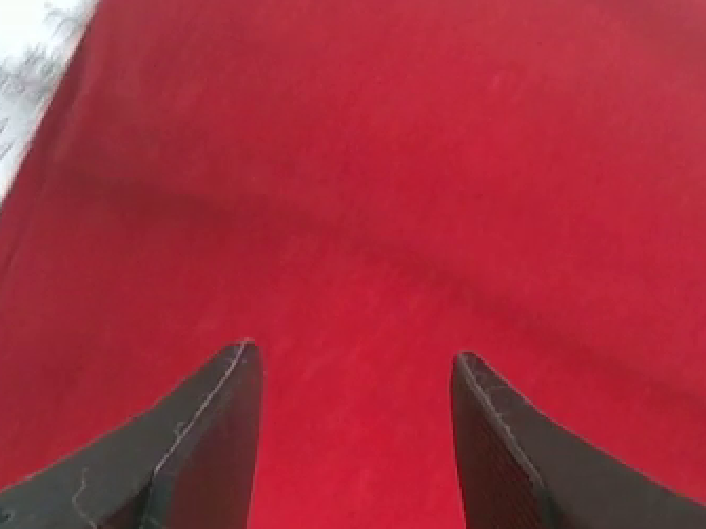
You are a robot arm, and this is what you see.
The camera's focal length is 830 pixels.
farther from camera (pixel (x=601, y=475) vs pixel (x=637, y=148)): Pixel (x=637, y=148).
pixel (x=441, y=142) camera depth: 22.5 centimeters.
depth to pixel (x=194, y=207): 21.3 centimeters.
Euclidean distance pixel (x=194, y=207) to pixel (x=110, y=422): 6.3 centimeters.
distance camera to pixel (x=338, y=57): 21.2 centimeters.
measured depth of pixel (x=479, y=3): 21.8 centimeters.
depth to pixel (x=110, y=422): 22.1 centimeters.
